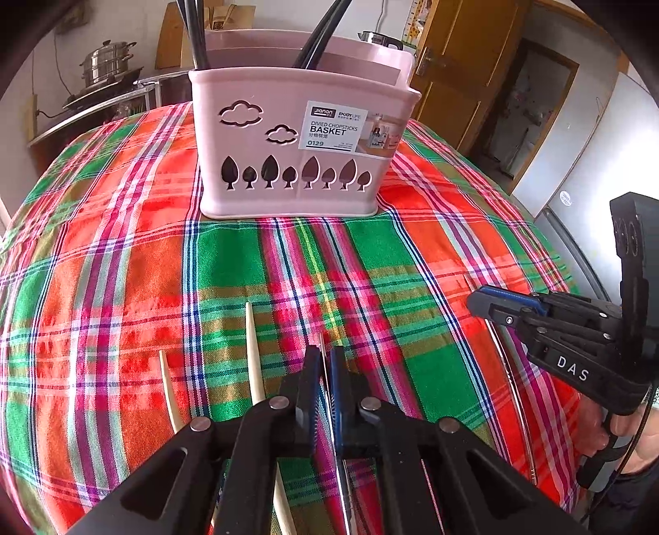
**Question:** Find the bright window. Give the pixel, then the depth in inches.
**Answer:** I can't find the bright window in this picture.

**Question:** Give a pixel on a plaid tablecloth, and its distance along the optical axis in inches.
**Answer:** x=124, y=247, 5.3 in

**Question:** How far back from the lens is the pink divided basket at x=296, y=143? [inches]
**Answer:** 5.6 in.

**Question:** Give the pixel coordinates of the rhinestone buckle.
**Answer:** I don't see a rhinestone buckle.

